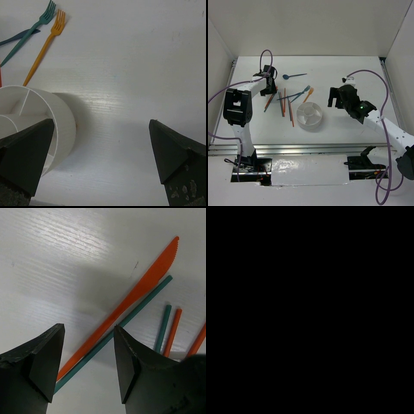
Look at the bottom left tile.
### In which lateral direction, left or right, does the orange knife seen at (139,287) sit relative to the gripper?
Right.

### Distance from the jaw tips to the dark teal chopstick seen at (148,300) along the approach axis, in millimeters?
23 millimetres.

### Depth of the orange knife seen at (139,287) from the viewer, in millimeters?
153 millimetres.

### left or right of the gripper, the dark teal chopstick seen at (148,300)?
Right.

